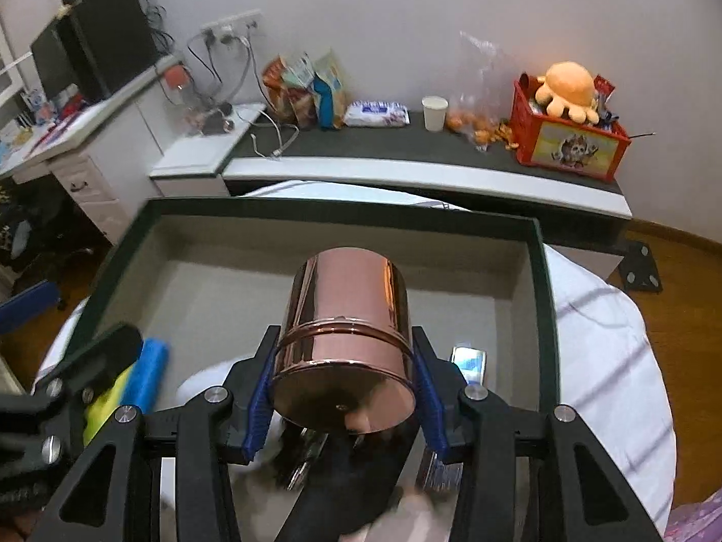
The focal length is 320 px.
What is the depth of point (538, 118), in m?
0.608
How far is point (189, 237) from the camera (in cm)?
23.6
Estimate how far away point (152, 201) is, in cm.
21.6
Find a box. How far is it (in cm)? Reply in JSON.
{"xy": [551, 142], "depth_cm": 64.4}
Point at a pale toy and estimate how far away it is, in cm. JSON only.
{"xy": [568, 87], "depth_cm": 54.6}
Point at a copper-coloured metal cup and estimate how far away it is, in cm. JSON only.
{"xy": [344, 366], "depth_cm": 7.8}
